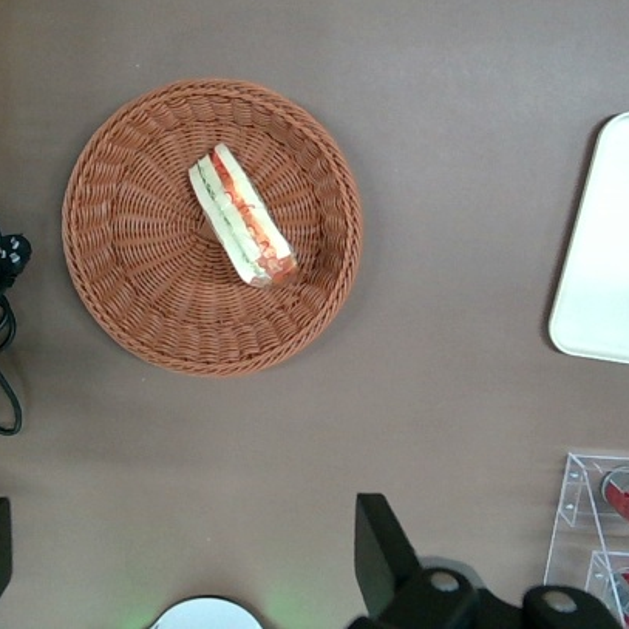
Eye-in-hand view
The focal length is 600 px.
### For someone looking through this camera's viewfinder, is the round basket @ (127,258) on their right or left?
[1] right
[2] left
[2]

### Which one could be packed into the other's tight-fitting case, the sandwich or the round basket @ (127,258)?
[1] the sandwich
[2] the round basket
[1]

